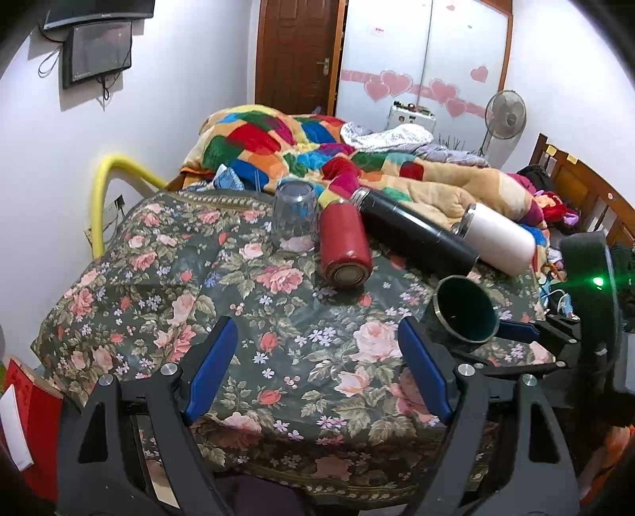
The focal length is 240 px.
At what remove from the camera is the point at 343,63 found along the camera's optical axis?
1.565 meters

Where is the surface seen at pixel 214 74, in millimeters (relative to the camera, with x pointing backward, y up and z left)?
(-1527, 1567, 894)

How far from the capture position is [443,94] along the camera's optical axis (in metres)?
1.574

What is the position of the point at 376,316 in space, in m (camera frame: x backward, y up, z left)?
(-0.276, -0.072, -0.068)

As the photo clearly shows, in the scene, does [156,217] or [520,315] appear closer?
[520,315]

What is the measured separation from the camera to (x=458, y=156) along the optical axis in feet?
2.401

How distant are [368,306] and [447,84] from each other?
223.0 cm

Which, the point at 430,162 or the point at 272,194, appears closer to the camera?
the point at 272,194

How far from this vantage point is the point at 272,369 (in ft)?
0.741

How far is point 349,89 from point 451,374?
2.218 m

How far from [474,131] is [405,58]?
0.909m

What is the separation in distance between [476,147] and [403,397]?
243.5 cm

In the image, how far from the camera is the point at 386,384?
0.716 ft

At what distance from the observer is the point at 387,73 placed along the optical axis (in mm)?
1569

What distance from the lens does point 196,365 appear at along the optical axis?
0.074 metres

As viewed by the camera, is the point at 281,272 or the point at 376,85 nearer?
the point at 281,272

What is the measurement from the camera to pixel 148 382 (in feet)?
0.196
